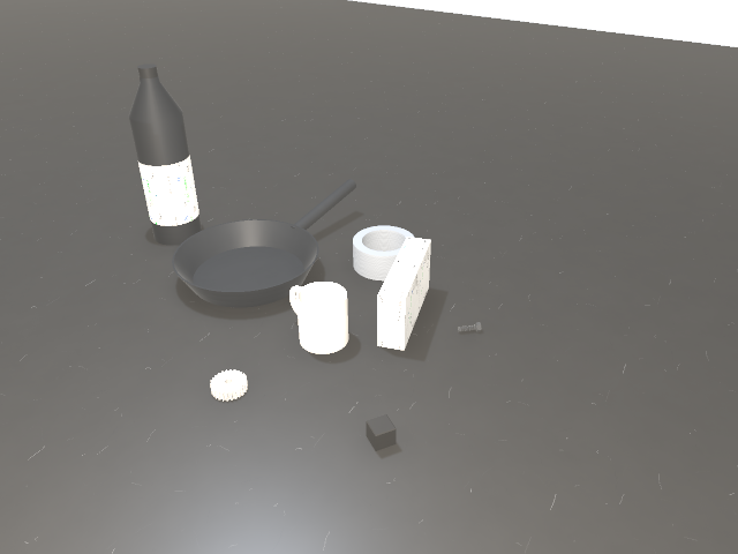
> Need depth of the bottle seen at (164, 161) from the camera. I need it in cm.
112.4 cm from the camera.
> Along the viewing direction, how far away is the box seen at (404, 293) (cm)?
Its depth is about 90.3 cm.
> What distance is the block seen at (381, 433) from the camera at (cm)?
It's about 76.9 cm away.
